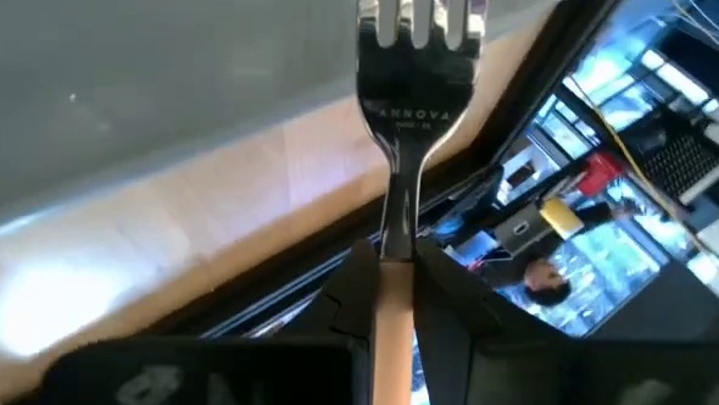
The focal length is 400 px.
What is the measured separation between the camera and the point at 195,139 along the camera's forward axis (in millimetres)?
110

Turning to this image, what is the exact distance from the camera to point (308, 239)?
0.781ft

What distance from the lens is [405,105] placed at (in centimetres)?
9.0

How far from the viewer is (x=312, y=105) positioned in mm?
126

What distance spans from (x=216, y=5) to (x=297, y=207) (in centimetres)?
11.7

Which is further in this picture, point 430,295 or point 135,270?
point 135,270

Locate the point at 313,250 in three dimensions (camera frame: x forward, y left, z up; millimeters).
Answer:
(252, 30, -31)

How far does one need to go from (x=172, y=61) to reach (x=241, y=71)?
0.019 metres

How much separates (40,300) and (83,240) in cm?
3.1

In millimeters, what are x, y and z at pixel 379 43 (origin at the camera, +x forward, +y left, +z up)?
(86, -4, 35)

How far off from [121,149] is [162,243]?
0.057 metres

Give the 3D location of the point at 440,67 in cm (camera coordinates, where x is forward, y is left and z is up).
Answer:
(8.9, -1.8, 3.0)

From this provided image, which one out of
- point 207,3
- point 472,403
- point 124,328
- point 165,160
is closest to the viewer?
point 472,403

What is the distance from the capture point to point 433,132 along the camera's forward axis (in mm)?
92

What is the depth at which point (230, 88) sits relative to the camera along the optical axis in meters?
0.105

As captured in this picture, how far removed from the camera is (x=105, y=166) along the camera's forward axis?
0.098 meters

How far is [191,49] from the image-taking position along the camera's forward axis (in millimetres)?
90

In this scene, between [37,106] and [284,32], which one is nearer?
[37,106]

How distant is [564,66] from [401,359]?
0.192 m

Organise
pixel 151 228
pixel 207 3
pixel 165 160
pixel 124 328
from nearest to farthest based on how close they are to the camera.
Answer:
pixel 207 3, pixel 165 160, pixel 151 228, pixel 124 328

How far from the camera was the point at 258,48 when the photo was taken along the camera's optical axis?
102 mm

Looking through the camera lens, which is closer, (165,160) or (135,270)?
(165,160)

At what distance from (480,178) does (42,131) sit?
0.270 metres
